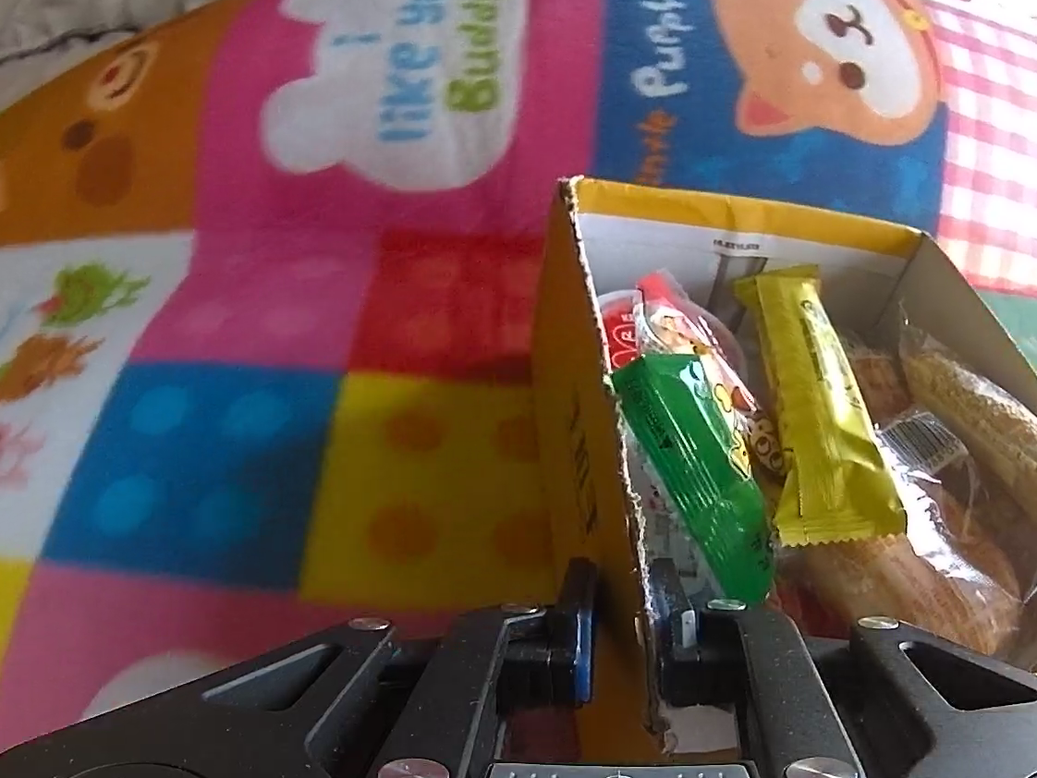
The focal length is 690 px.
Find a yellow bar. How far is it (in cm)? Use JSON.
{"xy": [816, 408], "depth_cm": 17.8}
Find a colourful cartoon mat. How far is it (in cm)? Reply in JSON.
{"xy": [392, 73], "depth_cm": 29.5}
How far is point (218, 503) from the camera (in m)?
0.201
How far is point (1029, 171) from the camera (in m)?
0.362
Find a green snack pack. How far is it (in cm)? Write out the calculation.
Position in the image: (688, 455)
Edge pixels: (643, 355), (768, 589)
Apparent size = sqrt((768 - 643)**2 + (589 - 355)**2) = 265 px
Actual size ~ 6.2 cm
Distance from the camera = focal length * actual size / apparent size = 690 * 6.2 / 265 = 16.1 cm
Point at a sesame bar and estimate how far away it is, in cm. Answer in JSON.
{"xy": [1002, 437], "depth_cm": 19.6}
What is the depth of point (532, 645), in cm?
9.8
